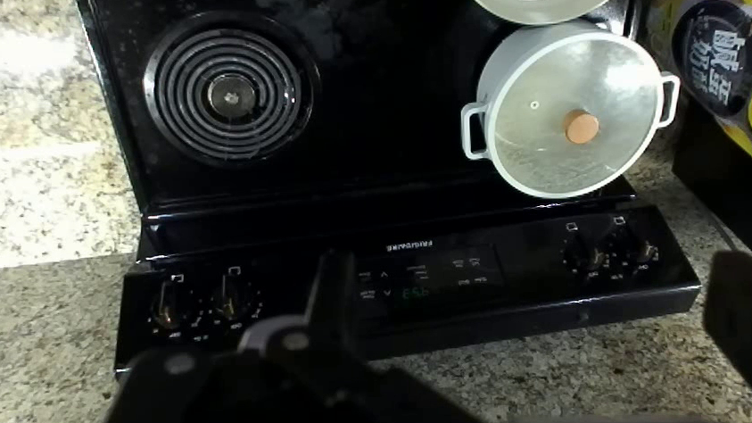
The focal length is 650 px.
Verify: width of the white pot at 569,70 > 54 cm? No
What's the straight distance from the white pot at 569,70 over to the handle at 672,79? A rough figure will do. Straight line: 15 cm.
